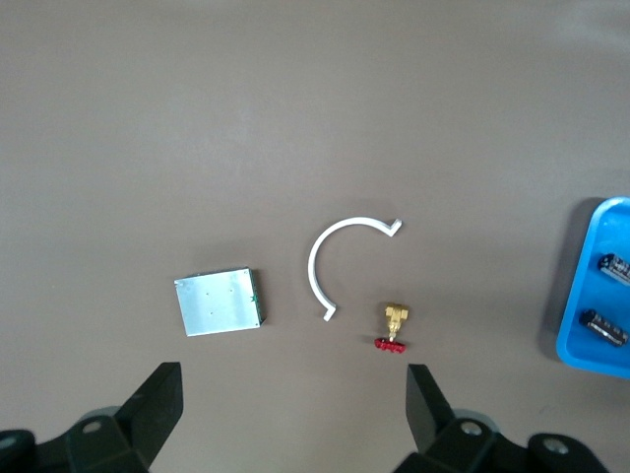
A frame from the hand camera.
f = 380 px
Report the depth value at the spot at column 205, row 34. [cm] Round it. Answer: approx. 61 centimetres
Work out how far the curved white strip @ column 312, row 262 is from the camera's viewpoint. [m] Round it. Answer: approx. 0.62 metres
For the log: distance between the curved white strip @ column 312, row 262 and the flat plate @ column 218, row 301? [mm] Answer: approx. 168 millimetres
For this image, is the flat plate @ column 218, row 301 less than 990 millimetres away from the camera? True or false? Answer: true
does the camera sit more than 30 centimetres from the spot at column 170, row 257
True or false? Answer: true
